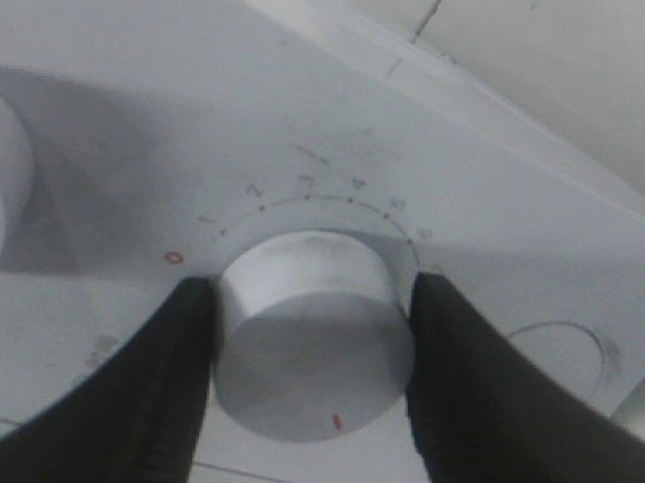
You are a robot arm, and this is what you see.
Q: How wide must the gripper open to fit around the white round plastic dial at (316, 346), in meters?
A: The white round plastic dial at (316, 346): about 0.033 m.
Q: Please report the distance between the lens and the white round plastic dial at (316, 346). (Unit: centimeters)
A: Somewhere near 10.7 cm.
